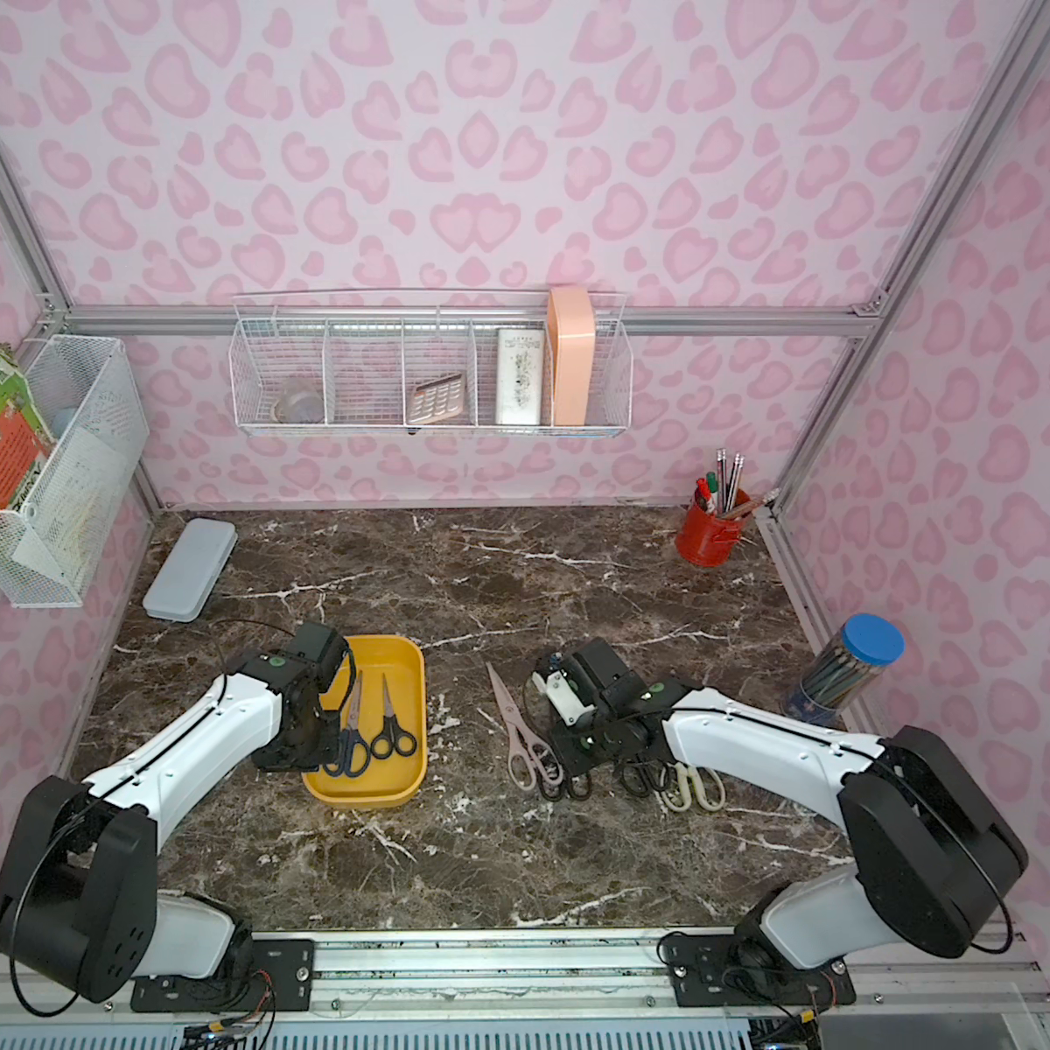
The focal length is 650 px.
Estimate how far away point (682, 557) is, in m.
1.159
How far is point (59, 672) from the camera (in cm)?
99.2
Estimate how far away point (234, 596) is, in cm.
110.7
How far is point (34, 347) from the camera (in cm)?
88.7
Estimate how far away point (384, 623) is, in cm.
106.8
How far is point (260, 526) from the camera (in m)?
1.213
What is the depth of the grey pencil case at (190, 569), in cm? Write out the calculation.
Real size ≈ 21.2 cm
Edges: (163, 620), (218, 518)
Size in the image = √((218 − 163)² + (620 − 518)²) = 116 px
Distance = focal length × real size / size in the image = 650 × 21.2 / 116 = 118.8 cm
